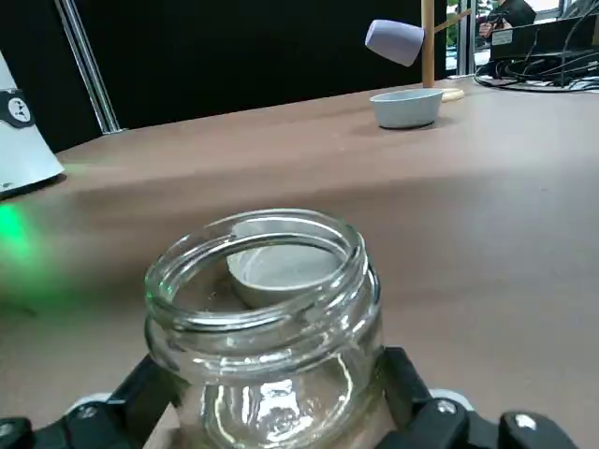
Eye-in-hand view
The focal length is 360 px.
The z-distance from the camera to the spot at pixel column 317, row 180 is 415mm.
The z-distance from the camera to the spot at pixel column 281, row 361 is 109mm.
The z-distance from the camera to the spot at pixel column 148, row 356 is 131mm.
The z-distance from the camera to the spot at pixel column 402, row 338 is 173mm.
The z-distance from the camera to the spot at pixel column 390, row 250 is 249mm.
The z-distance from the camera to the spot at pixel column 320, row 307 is 113mm.
